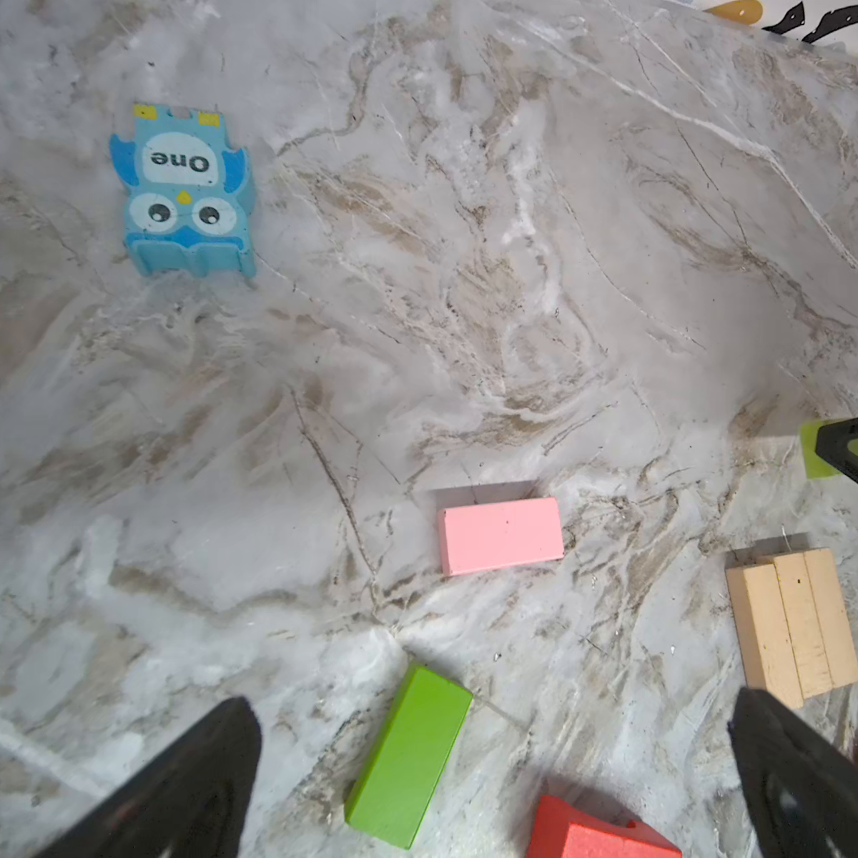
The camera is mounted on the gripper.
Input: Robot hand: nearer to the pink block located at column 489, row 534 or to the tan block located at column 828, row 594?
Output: The pink block — that one's closer.
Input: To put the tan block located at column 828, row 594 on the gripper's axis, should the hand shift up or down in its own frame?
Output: You'd move down.
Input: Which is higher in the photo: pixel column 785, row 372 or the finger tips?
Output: In the photo, pixel column 785, row 372 appears higher than the finger tips.
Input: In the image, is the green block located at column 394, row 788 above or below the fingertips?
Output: In the image, the green block located at column 394, row 788 is below the fingertips.
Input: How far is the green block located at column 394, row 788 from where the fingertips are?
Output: Something like 137 mm.
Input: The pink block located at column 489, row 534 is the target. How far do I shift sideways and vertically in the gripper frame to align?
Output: It's 2 mm left and 51 mm down.
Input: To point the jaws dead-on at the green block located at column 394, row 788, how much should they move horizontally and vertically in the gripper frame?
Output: It's 41 mm left and 117 mm down.
